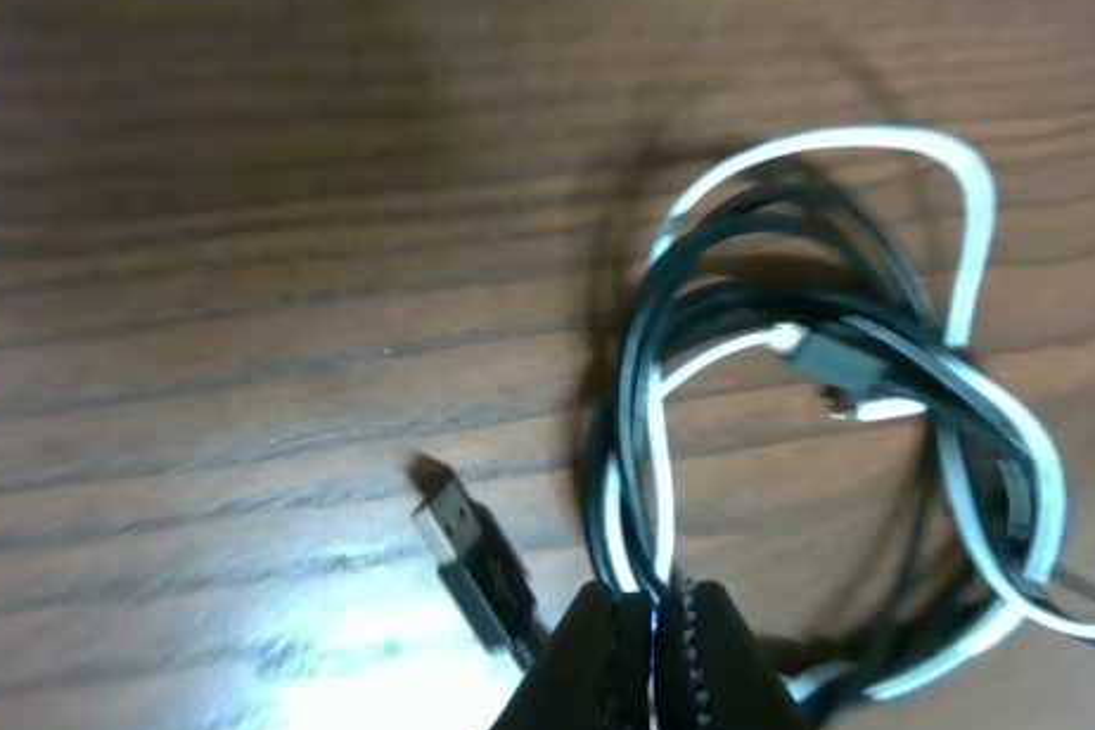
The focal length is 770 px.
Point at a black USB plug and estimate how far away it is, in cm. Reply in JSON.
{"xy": [484, 577], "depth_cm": 15.9}
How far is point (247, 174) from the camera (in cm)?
13.7
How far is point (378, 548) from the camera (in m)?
0.155
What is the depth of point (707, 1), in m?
0.169
